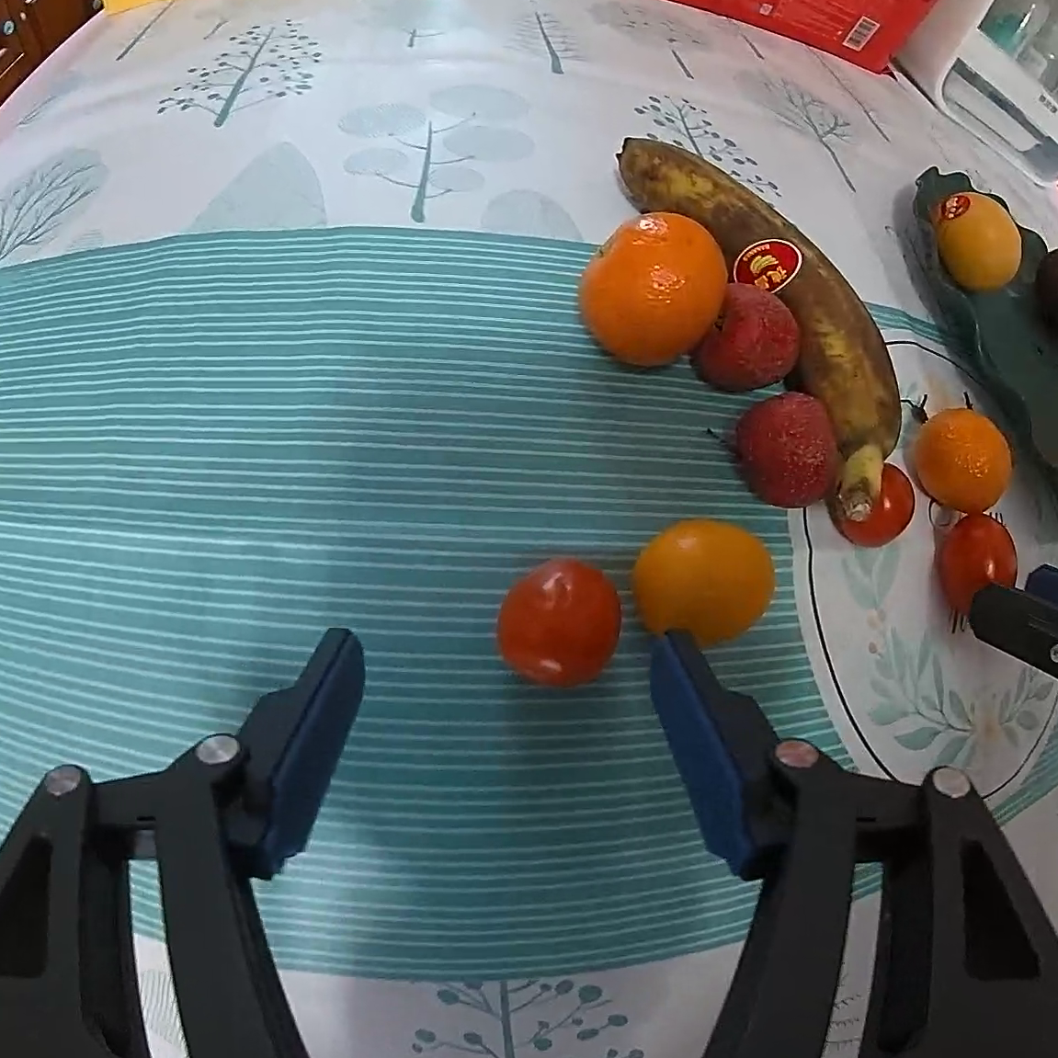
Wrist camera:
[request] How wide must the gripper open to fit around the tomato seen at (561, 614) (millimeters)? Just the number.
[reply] 28
